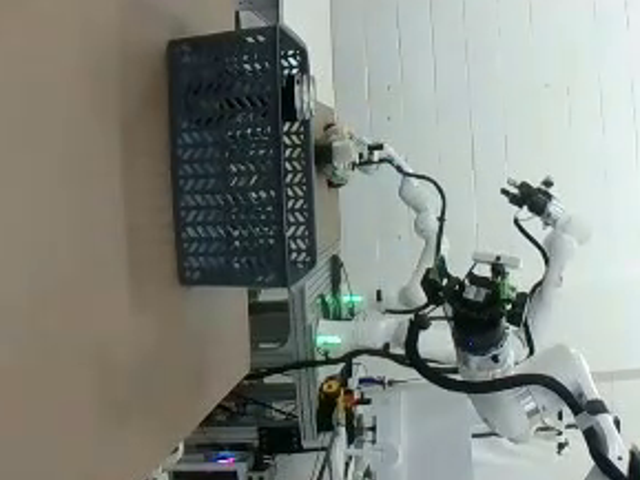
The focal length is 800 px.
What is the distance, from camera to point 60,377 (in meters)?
0.590

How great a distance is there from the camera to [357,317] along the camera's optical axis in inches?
130.54

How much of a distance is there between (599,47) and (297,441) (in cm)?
274.7

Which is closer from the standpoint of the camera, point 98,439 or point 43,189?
point 43,189

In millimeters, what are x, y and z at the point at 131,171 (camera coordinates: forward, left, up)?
(760, 183, 67)

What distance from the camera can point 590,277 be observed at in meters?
4.293

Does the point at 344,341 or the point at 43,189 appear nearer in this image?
the point at 43,189

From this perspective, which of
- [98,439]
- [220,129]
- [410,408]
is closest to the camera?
[98,439]

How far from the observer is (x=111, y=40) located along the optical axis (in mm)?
709

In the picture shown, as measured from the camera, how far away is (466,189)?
14.403ft

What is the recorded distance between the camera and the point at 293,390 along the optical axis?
115.02 inches

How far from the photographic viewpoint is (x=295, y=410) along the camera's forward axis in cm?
292.2

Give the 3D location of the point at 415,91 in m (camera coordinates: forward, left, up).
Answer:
(4.376, -0.522, 0.829)

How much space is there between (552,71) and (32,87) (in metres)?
4.055

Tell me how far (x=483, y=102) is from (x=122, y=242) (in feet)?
12.570

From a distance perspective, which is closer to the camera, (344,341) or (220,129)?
(220,129)

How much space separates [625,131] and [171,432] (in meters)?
3.912

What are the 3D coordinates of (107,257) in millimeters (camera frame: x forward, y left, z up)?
(691, 188, -15)

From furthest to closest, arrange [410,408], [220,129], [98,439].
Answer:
[410,408] → [220,129] → [98,439]

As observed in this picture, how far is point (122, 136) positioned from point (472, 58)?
382.2 cm

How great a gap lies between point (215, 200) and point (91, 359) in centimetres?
26.3

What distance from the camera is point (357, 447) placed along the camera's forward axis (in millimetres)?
3035

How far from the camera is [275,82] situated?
828 millimetres
